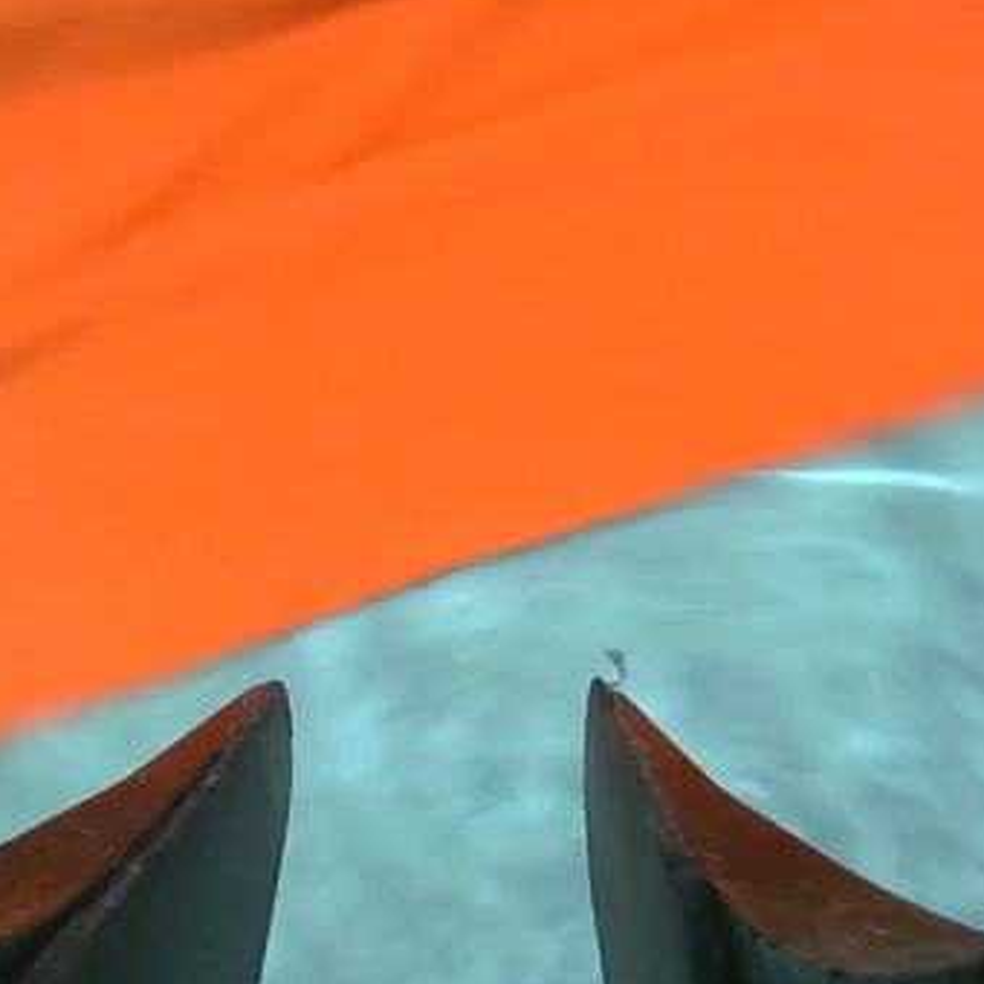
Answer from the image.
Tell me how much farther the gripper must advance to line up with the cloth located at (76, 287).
135 mm in the pointing direction.
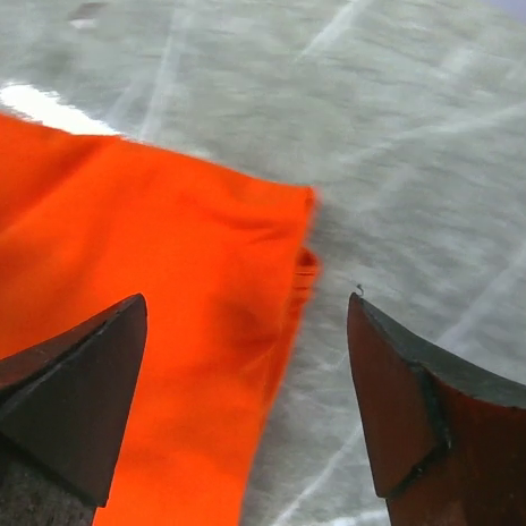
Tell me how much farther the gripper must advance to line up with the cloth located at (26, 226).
55 mm in the pointing direction.
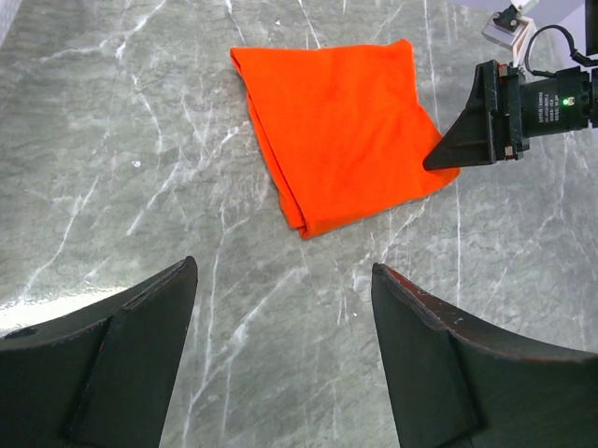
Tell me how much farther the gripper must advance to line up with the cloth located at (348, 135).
259 mm in the pointing direction.
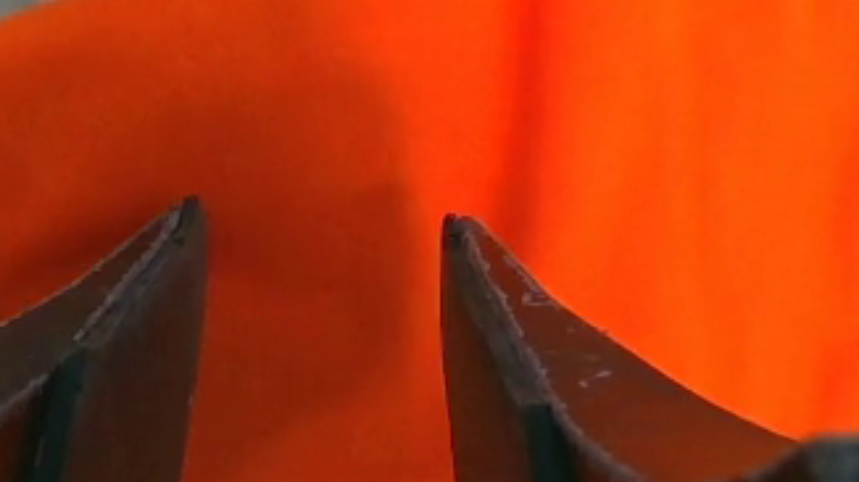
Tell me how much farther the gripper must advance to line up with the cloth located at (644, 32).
59 mm in the pointing direction.
